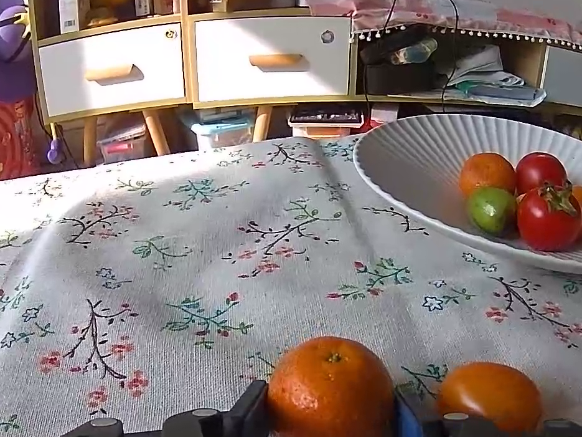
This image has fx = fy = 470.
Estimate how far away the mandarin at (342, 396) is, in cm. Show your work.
Real size ≈ 3.7 cm
Edges: (271, 413), (393, 385)
Apparent size = √((393 − 271)² + (413 − 385)²) = 125 px
Distance from the camera = focal length × real size ÷ apparent size = 470 × 3.7 ÷ 125 = 13.9 cm
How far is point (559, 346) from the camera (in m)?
0.186
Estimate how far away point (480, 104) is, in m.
1.116
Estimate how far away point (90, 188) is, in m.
0.299
